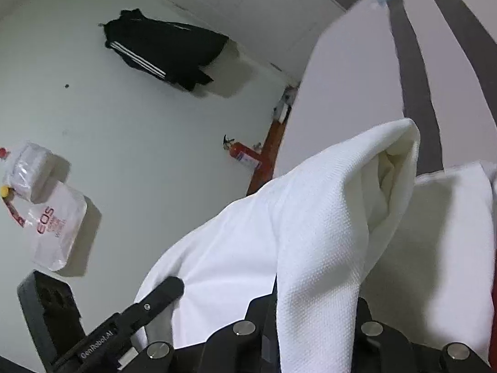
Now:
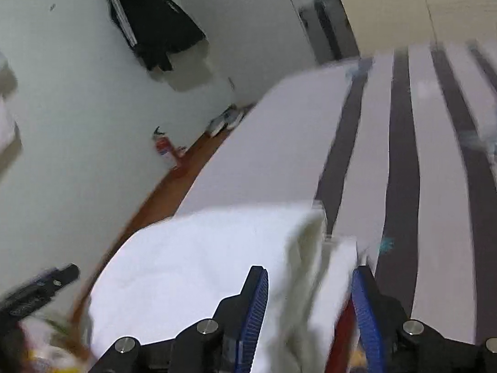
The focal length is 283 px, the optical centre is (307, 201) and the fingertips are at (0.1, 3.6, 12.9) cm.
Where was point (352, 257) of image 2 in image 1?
[485, 188]
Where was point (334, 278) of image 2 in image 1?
[471, 218]
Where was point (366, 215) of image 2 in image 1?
[475, 132]
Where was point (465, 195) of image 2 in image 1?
out of view
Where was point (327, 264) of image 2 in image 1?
[449, 202]
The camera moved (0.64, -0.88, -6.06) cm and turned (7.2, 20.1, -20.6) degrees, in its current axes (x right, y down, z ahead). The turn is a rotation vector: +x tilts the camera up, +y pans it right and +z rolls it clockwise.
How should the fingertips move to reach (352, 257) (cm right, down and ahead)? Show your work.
In image 1: (485, 188)
Lens distortion: too large to triangulate
Estimated depth: about 22.8 cm
Right of the camera = (x - centre x) * depth / focal length = (352 - 307) * 22.8 / 283 = 3.6 cm
Down from the camera = (y - centre y) * depth / focal length = (257 - 201) * 22.8 / 283 = 4.5 cm
From the fingertips = (right, down, depth) - fingertips = (3.6, 4.5, 22.8) - (0.1, 3.6, 12.9) = (3.5, 0.9, 9.9) cm
Is that point where the fingertips would close? no
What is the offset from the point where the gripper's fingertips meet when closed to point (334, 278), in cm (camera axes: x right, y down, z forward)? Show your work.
In image 1: (471, 218)
Lens distortion: too large to triangulate
Estimated depth: about 21.0 cm
Right of the camera: about 2.1 cm
Down from the camera: about 5.9 cm
From the fingertips = (right, down, depth) - fingertips = (2.1, 5.9, 21.0) - (0.1, 3.6, 12.9) = (2.0, 2.3, 8.1) cm
Is that point where the fingertips would close? no
